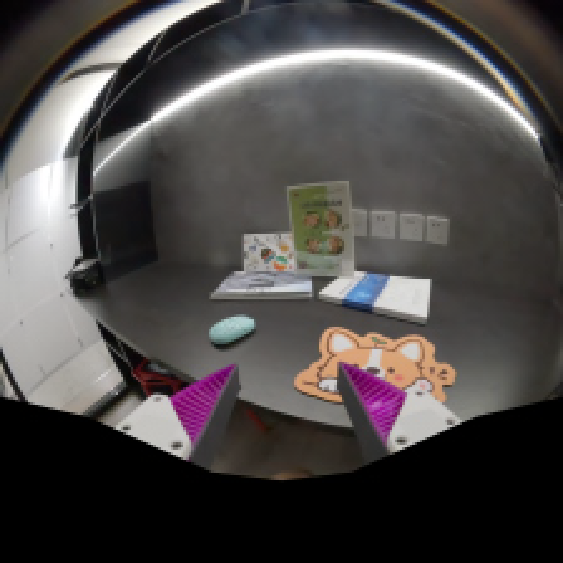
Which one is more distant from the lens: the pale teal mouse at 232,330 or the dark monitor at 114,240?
dark monitor
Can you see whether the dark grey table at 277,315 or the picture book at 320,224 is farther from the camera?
picture book
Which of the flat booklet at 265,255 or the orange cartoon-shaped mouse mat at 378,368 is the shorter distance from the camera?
orange cartoon-shaped mouse mat
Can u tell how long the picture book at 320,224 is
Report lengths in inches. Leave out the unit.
11.9
